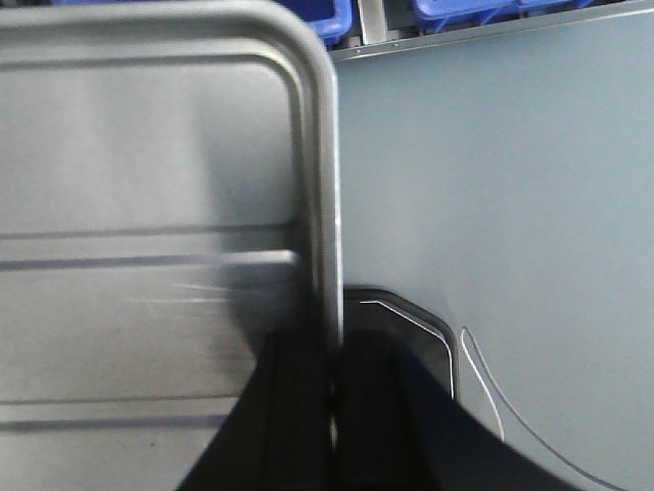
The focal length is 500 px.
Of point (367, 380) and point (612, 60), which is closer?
point (367, 380)

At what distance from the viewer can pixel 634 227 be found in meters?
1.00

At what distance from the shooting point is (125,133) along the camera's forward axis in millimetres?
113

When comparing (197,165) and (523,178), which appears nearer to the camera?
(197,165)

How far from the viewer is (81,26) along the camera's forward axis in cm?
10.8

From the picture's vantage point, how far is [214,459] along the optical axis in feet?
0.24

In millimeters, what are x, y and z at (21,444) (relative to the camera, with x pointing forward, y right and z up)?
(136, -81, -58)

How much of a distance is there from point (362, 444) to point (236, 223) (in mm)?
57

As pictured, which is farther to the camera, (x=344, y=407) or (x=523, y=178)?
(x=523, y=178)

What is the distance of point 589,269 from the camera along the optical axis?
98.6cm

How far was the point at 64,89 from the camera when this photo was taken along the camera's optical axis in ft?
0.37

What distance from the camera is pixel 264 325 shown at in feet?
0.41

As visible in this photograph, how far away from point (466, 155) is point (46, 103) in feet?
2.86

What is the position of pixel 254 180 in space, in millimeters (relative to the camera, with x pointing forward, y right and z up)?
(116, -16, 11)

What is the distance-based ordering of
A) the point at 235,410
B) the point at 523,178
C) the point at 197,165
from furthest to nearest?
the point at 523,178
the point at 197,165
the point at 235,410

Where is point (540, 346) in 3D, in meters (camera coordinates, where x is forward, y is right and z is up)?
(0.969, 0.406, -0.224)

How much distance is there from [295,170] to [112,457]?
92mm

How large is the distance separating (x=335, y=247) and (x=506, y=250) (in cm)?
88.3

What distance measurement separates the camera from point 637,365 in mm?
1027

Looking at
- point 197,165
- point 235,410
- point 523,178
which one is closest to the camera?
point 235,410

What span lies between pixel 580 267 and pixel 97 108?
102.6 cm

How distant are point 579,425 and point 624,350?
0.573ft

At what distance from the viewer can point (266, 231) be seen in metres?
0.12
